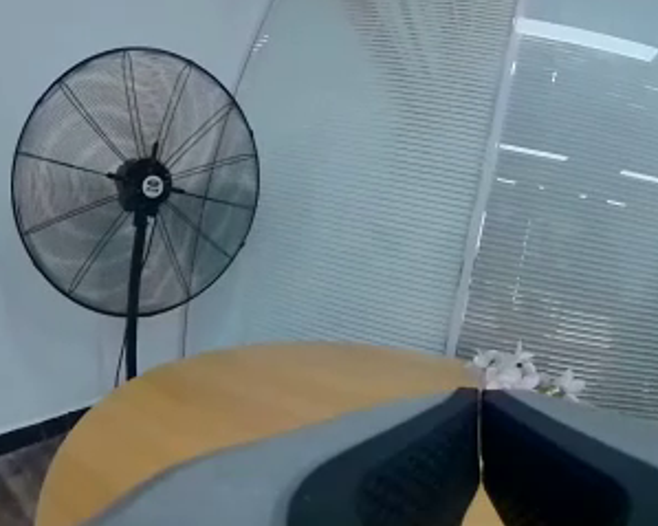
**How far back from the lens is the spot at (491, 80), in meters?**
0.936 meters

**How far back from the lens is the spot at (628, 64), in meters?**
0.707 meters

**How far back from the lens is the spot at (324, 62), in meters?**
1.214 meters

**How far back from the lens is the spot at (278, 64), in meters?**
1.307 meters

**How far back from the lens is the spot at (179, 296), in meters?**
1.183 meters

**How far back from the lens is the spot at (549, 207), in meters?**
0.870 meters

